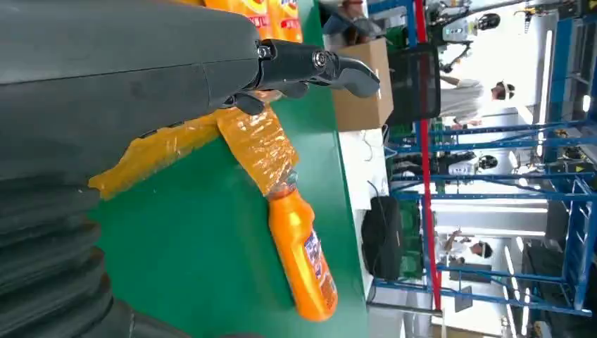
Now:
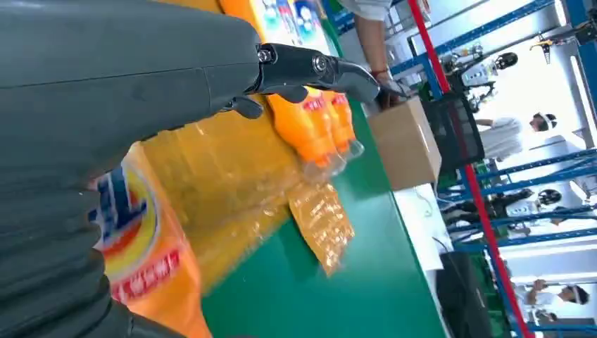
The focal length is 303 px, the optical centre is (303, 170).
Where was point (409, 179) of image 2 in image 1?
[356, 123]
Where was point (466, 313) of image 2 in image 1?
[382, 249]
